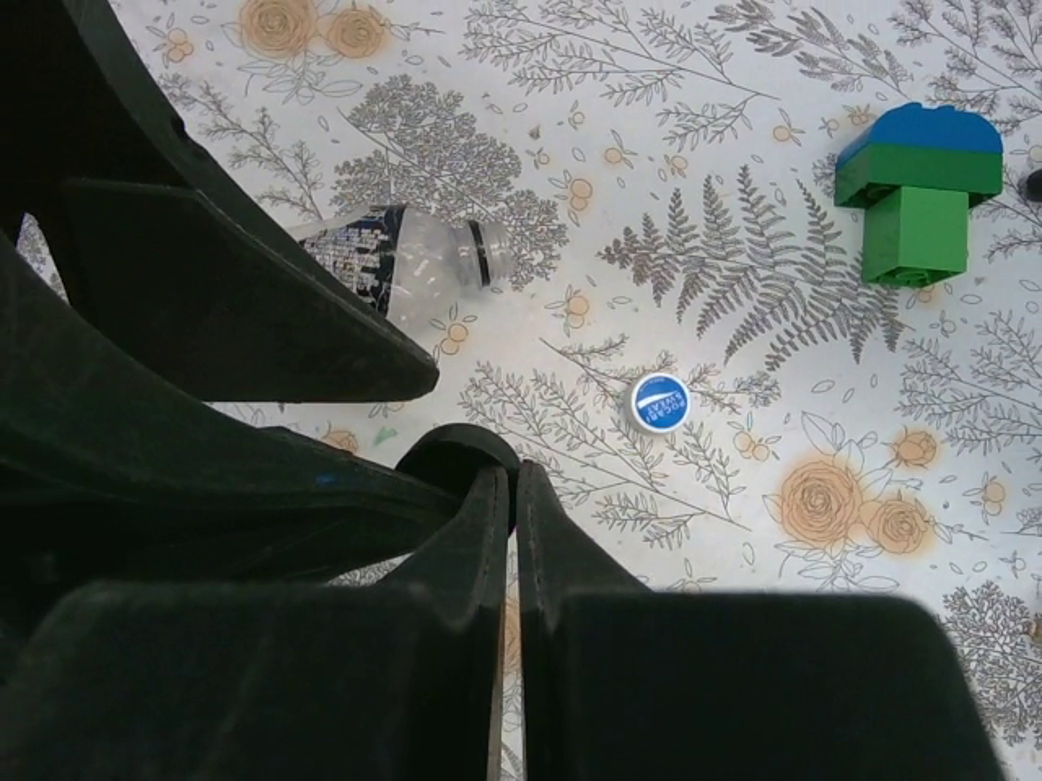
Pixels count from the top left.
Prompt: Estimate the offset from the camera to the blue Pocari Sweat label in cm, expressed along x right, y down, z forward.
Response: (6.5, 0.1, 30.0)

